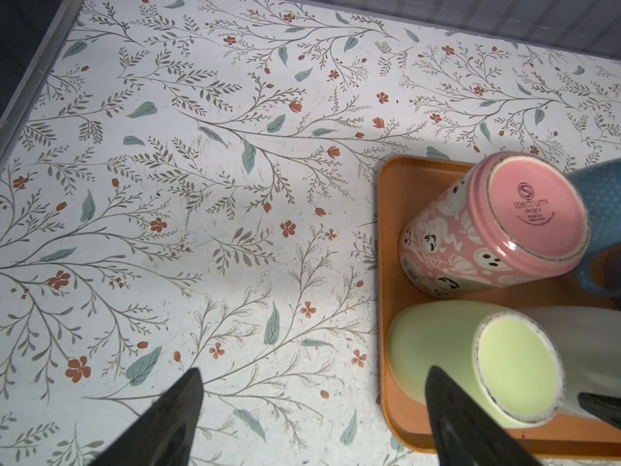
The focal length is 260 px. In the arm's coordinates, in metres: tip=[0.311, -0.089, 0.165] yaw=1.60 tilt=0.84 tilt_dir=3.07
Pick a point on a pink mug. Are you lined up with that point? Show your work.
Pink mug: at (533, 214)
Where the gripper would land if it went straight down: (292, 359)
Error right in the image: about 0.154 m
Error up in the image: about 0.087 m
Image right, in the arm's axes = (cos(yaw), sin(yaw)) = (cos(1.60), sin(1.60)) = (-0.029, 1.000)
Image up, in the arm's axes = (-sin(yaw), cos(yaw)) = (-1.000, -0.029)
Move = error right * image right + error up * image up = 0.154 * (-0.029, 1.000) + 0.087 * (-1.000, -0.029) = (-0.091, 0.151) m
Goal = tip + move = (0.311, -0.089) + (-0.091, 0.151) = (0.220, 0.062) m
Distance to move = sqrt((-0.091)^2 + 0.151^2) = 0.176 m
Lined up (within 0.02 m)? 0.176 >= 0.02, so no
